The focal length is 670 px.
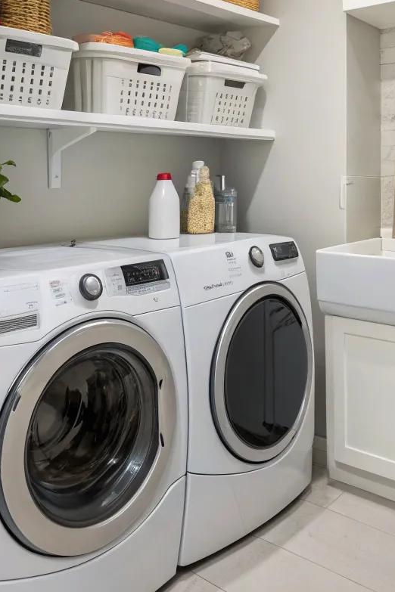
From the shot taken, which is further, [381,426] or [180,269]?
[381,426]

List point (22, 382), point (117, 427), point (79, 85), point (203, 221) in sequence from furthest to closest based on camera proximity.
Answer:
point (203, 221), point (79, 85), point (117, 427), point (22, 382)

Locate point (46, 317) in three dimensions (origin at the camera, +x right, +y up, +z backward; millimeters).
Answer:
(-364, -46, -1647)

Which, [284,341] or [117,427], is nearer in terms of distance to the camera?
[117,427]

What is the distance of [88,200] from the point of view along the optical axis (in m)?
2.55

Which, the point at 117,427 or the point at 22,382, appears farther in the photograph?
the point at 117,427

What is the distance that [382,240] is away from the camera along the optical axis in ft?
9.03

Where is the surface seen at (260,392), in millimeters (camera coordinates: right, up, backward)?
(213, -315, -2305)

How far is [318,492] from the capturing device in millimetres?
2680

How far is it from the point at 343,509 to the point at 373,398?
1.35 feet

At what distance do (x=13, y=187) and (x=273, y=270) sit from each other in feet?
3.12

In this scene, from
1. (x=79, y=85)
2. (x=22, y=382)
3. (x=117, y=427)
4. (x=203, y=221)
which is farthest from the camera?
(x=203, y=221)

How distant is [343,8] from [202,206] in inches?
37.3

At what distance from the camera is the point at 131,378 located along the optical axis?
1.89 meters

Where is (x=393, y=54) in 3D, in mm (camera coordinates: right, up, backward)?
(833, 1019, -2685)

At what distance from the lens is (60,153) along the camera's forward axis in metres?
2.37

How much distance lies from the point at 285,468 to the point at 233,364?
0.51 metres

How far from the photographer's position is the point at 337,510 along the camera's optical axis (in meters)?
2.54

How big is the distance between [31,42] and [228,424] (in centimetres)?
130

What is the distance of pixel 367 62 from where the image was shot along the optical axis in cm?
265

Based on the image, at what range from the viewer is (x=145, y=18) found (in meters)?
2.67

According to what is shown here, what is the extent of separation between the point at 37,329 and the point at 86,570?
633 mm

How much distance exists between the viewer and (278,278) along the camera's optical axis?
2.35 m
